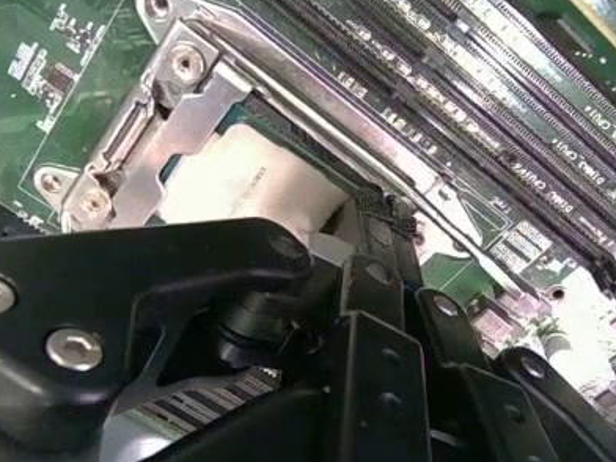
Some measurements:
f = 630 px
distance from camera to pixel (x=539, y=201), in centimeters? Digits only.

15.4

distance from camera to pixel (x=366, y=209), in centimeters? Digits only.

15.1

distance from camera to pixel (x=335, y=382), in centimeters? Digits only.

8.5

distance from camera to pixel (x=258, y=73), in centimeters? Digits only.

14.5

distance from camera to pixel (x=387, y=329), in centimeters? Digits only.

9.7

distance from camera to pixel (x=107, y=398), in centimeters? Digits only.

6.8

